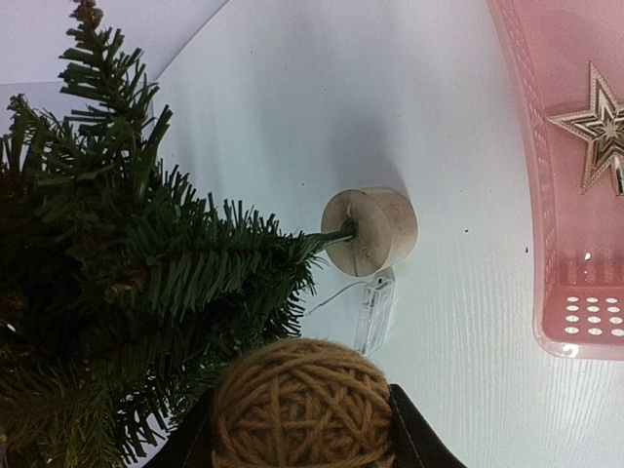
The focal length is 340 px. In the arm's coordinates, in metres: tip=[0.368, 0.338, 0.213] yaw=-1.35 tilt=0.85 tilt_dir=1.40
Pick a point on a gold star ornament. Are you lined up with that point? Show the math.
Gold star ornament: at (583, 126)
Spot straight below the gripper: (494, 264)
Offset right in the image ≈ 0.068 m
Offset up in the image ≈ 0.110 m
Image right, in the arm's axes = (cos(yaw), sin(yaw)) = (cos(-1.35), sin(-1.35)) = (0.219, -0.976)
Image up, in the arm's axes = (-sin(yaw), cos(yaw)) = (0.976, 0.219)
Move = offset right × image right + offset up × image up = 0.068 × (0.219, -0.976) + 0.110 × (0.976, 0.219) = (0.122, -0.042) m
Target = tip + move = (0.368, 0.338) + (0.122, -0.042) = (0.490, 0.296) m
Length of the move = √(0.122² + (-0.042)²) = 0.129 m
Lined up (within 0.02 m)? 0.129 ≥ 0.02, so no
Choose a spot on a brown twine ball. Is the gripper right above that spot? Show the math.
Brown twine ball: at (302, 402)
Spot straight below the gripper: (494, 264)
Offset right in the image ≈ 0.017 m (measured parallel to the ground, though from here the point appears left of the landing spot)
Offset up in the image ≈ 0.020 m (measured parallel to the ground, though from here the point appears below the landing spot)
Image right, in the arm's axes = (cos(yaw), sin(yaw)) = (cos(-1.35), sin(-1.35)) = (0.219, -0.976)
Image up, in the arm's axes = (-sin(yaw), cos(yaw)) = (0.976, 0.219)
Move = offset right × image right + offset up × image up = 0.017 × (0.219, -0.976) + 0.020 × (0.976, 0.219) = (0.023, -0.012) m
Target = tip + move = (0.368, 0.338) + (0.023, -0.012) = (0.391, 0.326) m
Length of the move = √(0.023² + (-0.012)²) = 0.026 m
Lined up (within 0.02 m)? 0.026 ≥ 0.02, so no
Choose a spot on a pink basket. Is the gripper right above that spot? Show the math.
Pink basket: at (551, 38)
Spot straight below the gripper: (494, 264)
Offset right in the image ≈ 0.050 m
Offset up in the image ≈ 0.177 m
Image right, in the arm's axes = (cos(yaw), sin(yaw)) = (cos(-1.35), sin(-1.35)) = (0.219, -0.976)
Image up, in the arm's axes = (-sin(yaw), cos(yaw)) = (0.976, 0.219)
Move = offset right × image right + offset up × image up = 0.050 × (0.219, -0.976) + 0.177 × (0.976, 0.219) = (0.184, -0.010) m
Target = tip + move = (0.368, 0.338) + (0.184, -0.010) = (0.552, 0.328) m
Length of the move = √(0.184² + (-0.010)²) = 0.184 m
Lined up (within 0.02 m)? 0.184 ≥ 0.02, so no
